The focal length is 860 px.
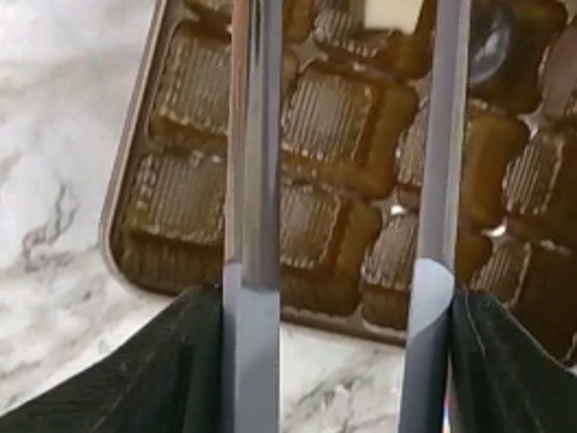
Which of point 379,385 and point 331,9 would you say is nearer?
point 331,9

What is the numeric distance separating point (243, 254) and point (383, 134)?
0.204m

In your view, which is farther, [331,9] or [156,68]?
[331,9]

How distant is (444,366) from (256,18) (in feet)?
0.217

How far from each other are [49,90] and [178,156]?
0.051 metres

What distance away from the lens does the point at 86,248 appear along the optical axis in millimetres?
335

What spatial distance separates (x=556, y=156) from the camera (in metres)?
0.311

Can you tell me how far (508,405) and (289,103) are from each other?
247 mm

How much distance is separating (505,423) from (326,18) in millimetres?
226

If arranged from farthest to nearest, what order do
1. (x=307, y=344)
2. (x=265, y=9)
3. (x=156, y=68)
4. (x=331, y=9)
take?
(x=307, y=344) > (x=331, y=9) > (x=156, y=68) > (x=265, y=9)

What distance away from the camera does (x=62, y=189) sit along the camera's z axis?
0.329m

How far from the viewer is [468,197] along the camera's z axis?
0.307 meters

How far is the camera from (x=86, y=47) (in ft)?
1.044

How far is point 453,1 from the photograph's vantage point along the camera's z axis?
0.143 m

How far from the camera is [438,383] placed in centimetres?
12.6

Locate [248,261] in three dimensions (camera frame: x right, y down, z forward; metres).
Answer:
(-0.006, 0.007, 0.134)

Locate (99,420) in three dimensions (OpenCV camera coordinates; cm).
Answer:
(-1.9, 2.1, 9.0)

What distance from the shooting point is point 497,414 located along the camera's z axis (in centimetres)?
9.2

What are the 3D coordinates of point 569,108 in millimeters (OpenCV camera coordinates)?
(104, -40, 307)

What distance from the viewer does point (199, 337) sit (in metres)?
0.123

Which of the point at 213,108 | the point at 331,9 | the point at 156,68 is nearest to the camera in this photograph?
the point at 156,68

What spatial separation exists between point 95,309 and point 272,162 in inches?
8.58
